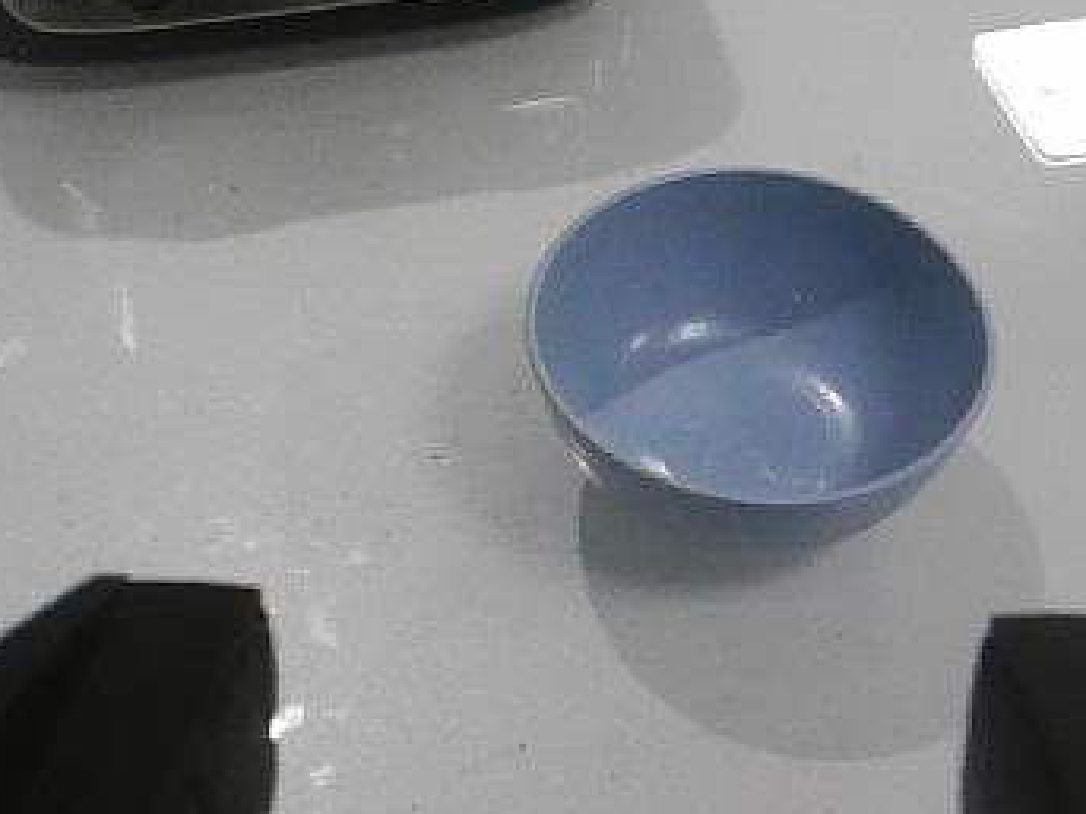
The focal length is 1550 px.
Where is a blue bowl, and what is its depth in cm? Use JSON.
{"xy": [755, 349], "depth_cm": 50.6}
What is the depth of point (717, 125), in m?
0.600
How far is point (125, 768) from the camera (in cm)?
9.1
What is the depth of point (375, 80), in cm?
61.1
